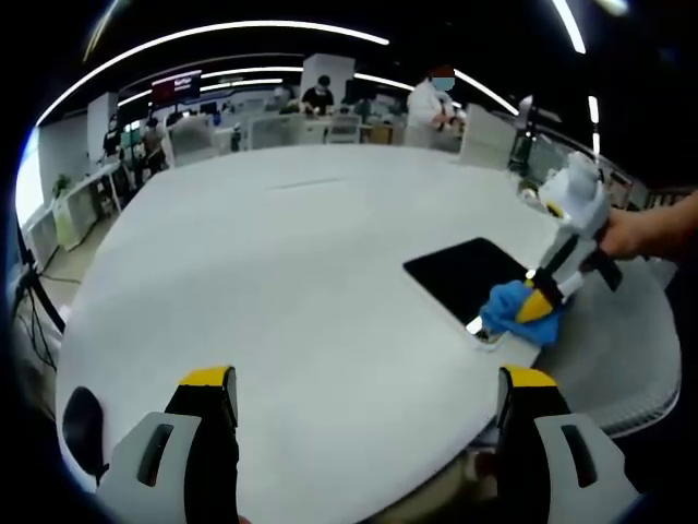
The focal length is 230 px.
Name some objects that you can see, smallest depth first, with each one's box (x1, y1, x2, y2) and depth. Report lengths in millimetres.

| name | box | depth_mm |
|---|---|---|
| black tablet | [404, 238, 527, 326] | 313 |
| gray office chair | [168, 115, 217, 167] | 1313 |
| gray office chair | [248, 115, 304, 150] | 1598 |
| gray office chair | [325, 115, 361, 144] | 2924 |
| black monitor | [200, 102, 218, 115] | 3150 |

